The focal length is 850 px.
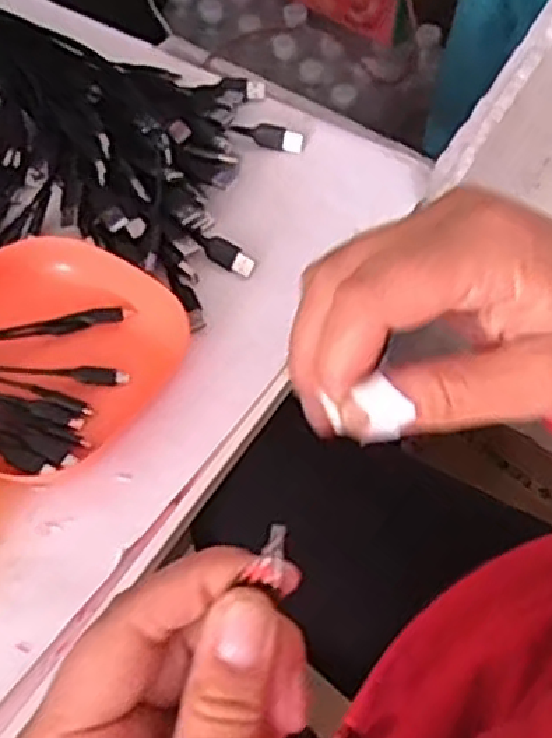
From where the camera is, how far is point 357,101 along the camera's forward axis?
1.05 m

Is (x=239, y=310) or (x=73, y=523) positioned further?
(x=239, y=310)

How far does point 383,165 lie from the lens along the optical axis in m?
0.58

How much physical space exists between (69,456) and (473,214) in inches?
11.25

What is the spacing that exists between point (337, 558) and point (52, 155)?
0.32 m

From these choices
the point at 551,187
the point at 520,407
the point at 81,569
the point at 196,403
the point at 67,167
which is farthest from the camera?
the point at 551,187

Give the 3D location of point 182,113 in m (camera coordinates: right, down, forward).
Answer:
(-0.061, -0.169, 0.574)

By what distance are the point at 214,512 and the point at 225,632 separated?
1.058 ft

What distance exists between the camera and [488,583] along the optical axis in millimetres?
446

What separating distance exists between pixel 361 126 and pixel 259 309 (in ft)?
1.99

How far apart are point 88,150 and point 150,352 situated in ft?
0.48

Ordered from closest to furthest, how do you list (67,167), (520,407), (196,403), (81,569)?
(520,407), (81,569), (196,403), (67,167)

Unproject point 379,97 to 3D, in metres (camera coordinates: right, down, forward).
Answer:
(0.129, -0.338, 1.051)

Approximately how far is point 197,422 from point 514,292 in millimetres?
268

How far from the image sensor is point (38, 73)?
595 millimetres

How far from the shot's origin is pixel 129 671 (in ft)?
0.71

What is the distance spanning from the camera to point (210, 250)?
537 mm

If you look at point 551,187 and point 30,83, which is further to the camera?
point 551,187

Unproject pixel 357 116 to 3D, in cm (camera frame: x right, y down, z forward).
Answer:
(10.2, -31.5, 105.9)

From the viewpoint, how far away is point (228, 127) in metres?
0.59

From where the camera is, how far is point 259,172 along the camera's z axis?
0.57 meters

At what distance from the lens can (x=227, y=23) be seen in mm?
1113

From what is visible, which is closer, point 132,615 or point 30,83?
point 132,615
